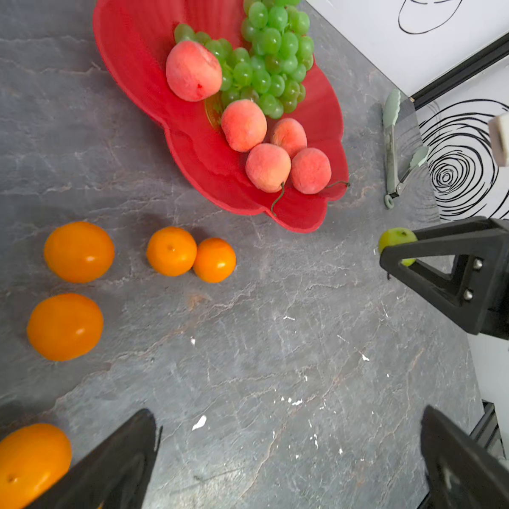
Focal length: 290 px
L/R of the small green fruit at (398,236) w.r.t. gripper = Right
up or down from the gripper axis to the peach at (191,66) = Up
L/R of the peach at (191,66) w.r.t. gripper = Left
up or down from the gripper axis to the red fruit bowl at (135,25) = Up
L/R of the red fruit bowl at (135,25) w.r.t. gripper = Left
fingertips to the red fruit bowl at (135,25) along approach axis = 192 millimetres
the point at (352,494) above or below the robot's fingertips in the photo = Below
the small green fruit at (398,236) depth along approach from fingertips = 145 millimetres
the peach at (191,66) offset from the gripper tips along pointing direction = 198 millimetres
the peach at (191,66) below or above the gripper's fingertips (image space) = Above
